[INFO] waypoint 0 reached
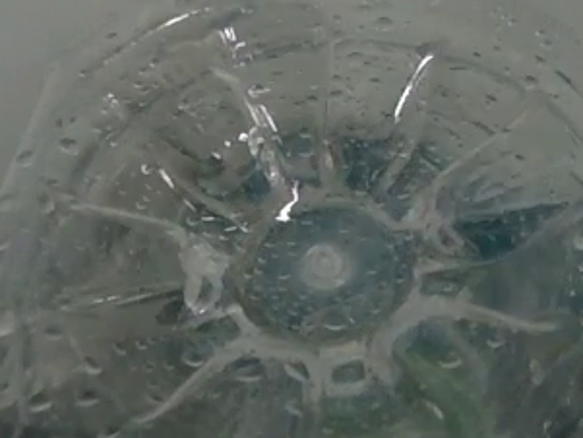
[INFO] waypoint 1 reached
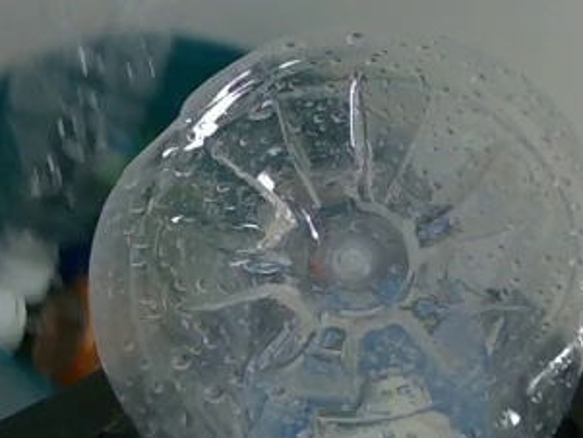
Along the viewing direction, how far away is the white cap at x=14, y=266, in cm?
42.1 cm
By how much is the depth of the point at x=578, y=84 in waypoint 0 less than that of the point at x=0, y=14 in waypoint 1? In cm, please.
26.5 cm
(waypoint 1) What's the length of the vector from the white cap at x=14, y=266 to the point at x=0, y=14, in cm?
26.9 cm
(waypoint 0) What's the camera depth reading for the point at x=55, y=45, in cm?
46.6 cm
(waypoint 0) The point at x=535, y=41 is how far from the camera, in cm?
34.2 cm
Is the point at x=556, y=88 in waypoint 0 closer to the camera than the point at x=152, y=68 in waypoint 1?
yes
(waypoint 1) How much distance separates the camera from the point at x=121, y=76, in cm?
43.3 cm
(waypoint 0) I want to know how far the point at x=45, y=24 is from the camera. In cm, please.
44.9 cm
